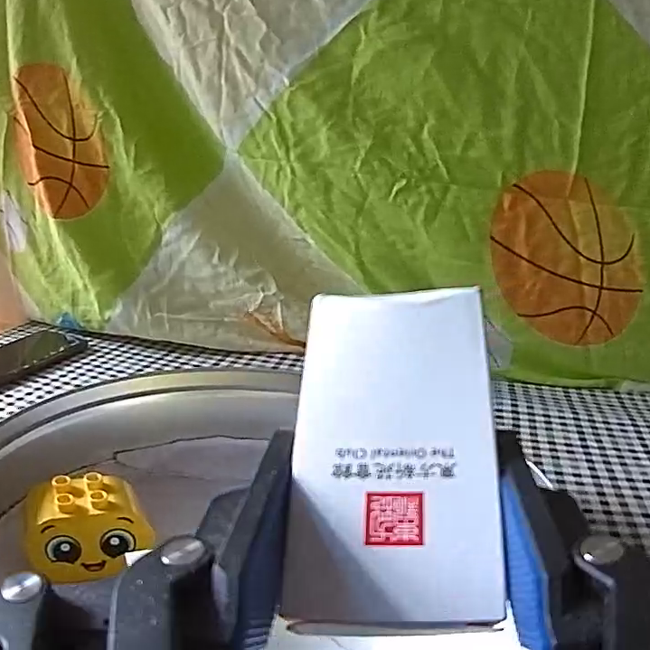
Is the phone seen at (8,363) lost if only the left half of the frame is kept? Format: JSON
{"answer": "no"}

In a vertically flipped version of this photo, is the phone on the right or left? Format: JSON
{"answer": "left"}

